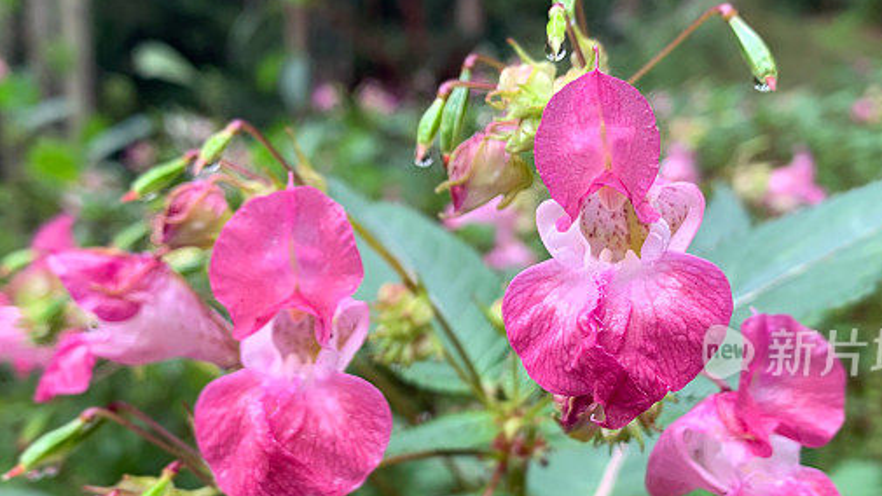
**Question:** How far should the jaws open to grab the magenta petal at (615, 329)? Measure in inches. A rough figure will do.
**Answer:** about 1 in

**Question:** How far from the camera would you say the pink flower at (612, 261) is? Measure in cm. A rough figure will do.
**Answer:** about 12 cm

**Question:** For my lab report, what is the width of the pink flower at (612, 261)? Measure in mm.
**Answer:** about 22 mm

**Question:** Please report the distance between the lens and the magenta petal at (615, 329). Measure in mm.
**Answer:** about 113 mm

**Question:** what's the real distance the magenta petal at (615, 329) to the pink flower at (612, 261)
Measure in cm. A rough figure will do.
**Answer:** about 1 cm

